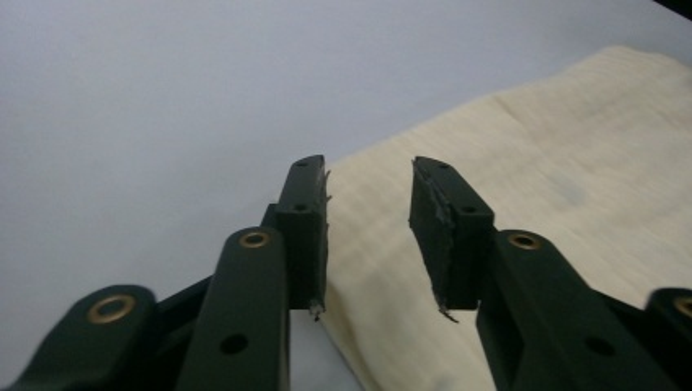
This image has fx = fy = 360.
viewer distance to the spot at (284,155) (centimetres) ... 16.9
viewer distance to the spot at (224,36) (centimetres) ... 21.2
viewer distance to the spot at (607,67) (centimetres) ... 25.3
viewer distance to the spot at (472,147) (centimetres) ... 19.1
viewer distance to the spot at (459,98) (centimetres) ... 21.4
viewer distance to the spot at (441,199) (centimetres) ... 8.7
